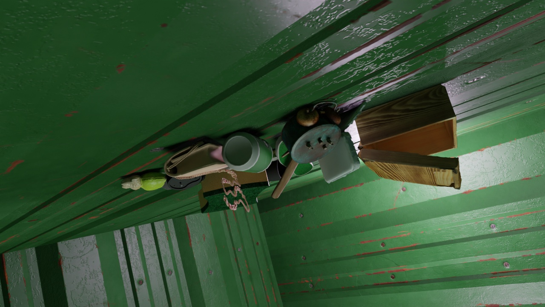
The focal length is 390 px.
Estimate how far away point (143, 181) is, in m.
1.023
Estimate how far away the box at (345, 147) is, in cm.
96.6
